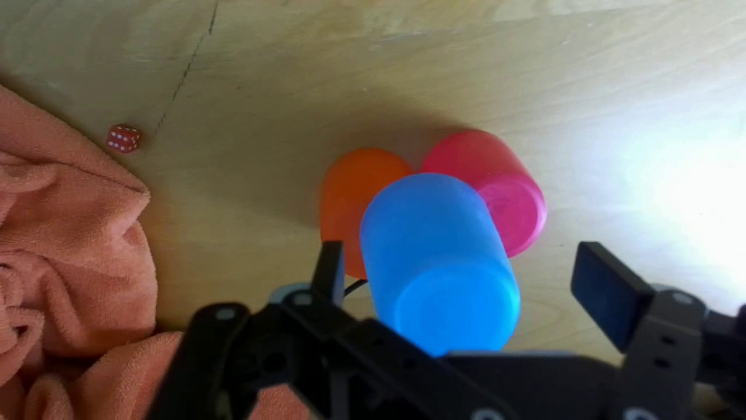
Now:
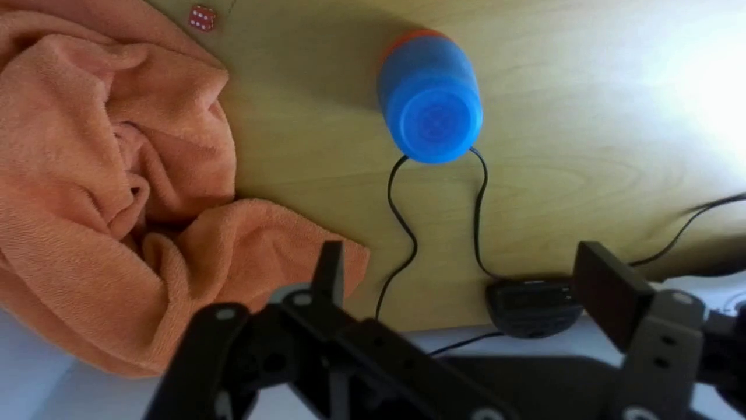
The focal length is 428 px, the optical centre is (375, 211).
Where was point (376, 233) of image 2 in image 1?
hidden
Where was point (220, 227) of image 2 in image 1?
[123, 372]
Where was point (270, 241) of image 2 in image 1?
hidden
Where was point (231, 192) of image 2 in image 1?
[149, 324]
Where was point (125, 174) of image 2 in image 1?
[6, 312]
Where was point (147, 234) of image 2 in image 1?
[39, 377]
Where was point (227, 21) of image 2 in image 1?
[152, 141]
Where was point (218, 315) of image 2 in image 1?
on the gripper
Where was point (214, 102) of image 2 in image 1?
[133, 226]
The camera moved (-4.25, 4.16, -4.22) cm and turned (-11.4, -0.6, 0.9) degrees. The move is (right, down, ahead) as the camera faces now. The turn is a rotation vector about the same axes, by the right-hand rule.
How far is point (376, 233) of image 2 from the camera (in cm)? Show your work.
In image 1: hidden, so can't triangulate
Depth by eye ≈ 44.2 cm
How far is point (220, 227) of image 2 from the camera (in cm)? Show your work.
In image 1: (123, 372)
Lens distortion: small
With the camera's turn undone = (123, 372) rotated by (11.4, 0.6, -0.9) degrees = (144, 283)
Disparity in x = 144 - 220 = -76 px
Pixels from centre = 144 - 375 = -231 px
Depth = (focal length · move right - pixels from centre · move ahead) / disparity = (428 · (-4.25) - (-231) · (-4.22)) / (-76) = (-1819 - 974.82) / (-76) = -2793.82 / (-76) = 36.8 cm
